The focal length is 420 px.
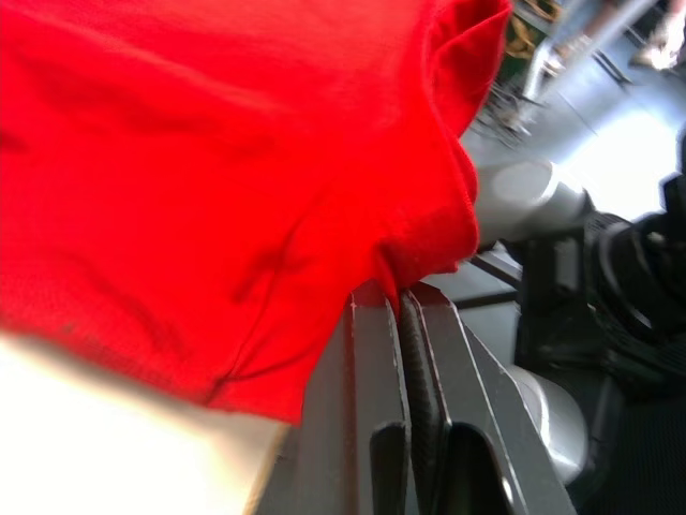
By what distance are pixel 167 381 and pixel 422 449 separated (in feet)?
0.321

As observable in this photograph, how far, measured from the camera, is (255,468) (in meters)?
0.146

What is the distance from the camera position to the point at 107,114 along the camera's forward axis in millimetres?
161

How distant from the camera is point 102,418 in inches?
5.45

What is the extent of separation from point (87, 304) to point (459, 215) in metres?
0.120

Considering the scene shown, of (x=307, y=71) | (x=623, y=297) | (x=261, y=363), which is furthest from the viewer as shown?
(x=623, y=297)

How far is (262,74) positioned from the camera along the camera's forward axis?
17.4 cm

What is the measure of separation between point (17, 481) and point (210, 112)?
5.38 inches

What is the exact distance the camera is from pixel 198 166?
0.517ft

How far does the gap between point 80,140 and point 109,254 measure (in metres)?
0.051

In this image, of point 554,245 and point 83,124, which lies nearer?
point 83,124

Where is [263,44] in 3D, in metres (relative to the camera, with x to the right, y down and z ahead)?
(-0.035, -0.093, 0.183)

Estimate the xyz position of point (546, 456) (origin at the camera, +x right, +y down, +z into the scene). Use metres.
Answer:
(0.027, 0.027, 0.056)

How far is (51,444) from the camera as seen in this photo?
0.132 m

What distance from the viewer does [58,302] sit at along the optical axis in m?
0.134

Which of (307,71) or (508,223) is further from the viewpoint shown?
(508,223)

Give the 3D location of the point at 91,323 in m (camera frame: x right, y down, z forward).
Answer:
(-0.080, 0.021, 0.133)

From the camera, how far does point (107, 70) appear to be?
16.2 cm

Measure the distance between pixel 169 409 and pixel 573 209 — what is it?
1.263ft

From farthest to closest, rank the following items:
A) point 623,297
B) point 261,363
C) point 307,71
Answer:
point 623,297, point 307,71, point 261,363

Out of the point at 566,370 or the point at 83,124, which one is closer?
the point at 83,124

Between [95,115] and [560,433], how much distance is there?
30.4 centimetres

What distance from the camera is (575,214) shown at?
0.393 meters
